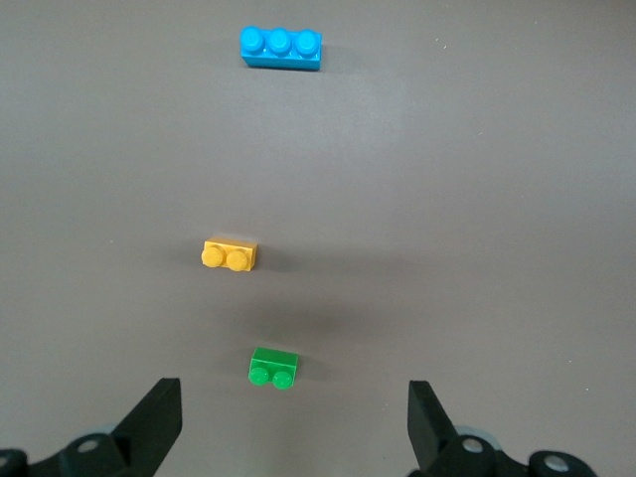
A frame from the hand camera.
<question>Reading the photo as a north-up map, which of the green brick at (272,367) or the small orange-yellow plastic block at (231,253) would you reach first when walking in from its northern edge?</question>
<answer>The small orange-yellow plastic block.</answer>
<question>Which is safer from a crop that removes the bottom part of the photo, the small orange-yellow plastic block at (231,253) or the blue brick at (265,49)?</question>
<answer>The blue brick.</answer>
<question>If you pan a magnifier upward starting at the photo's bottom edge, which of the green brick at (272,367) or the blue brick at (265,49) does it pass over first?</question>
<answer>The green brick.</answer>
